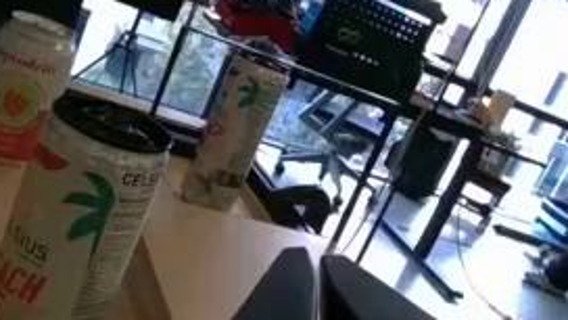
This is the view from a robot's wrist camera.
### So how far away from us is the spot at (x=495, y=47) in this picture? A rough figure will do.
It's about 463 centimeters away.

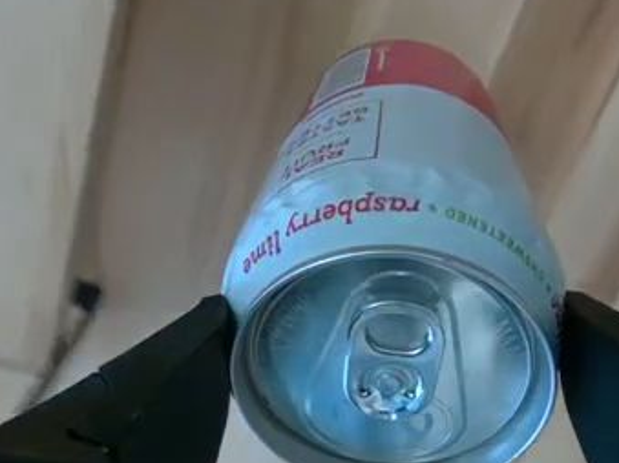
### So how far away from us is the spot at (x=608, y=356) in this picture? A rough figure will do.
It's about 8 centimeters away.

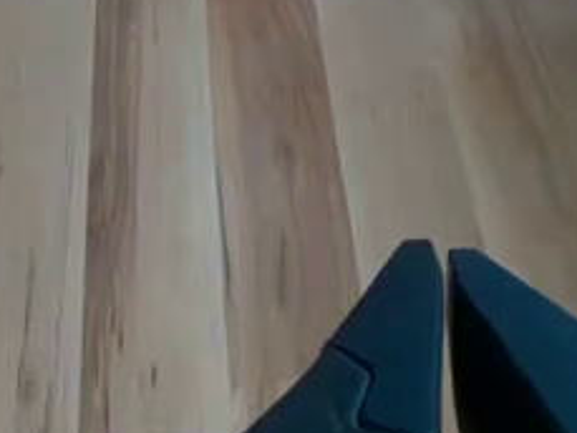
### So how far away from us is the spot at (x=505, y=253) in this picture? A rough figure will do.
It's about 27 centimeters away.

